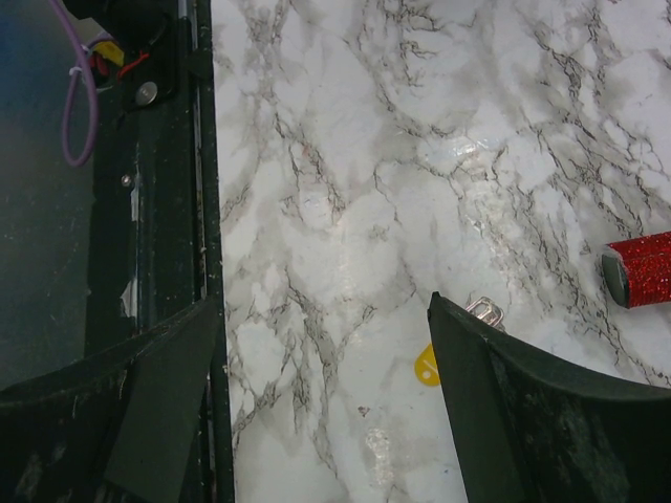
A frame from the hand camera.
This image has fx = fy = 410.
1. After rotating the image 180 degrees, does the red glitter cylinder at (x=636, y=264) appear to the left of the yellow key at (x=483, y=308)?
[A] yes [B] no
A
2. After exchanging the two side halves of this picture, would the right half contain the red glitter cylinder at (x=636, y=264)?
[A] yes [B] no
B
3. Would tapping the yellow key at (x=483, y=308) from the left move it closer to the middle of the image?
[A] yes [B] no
B
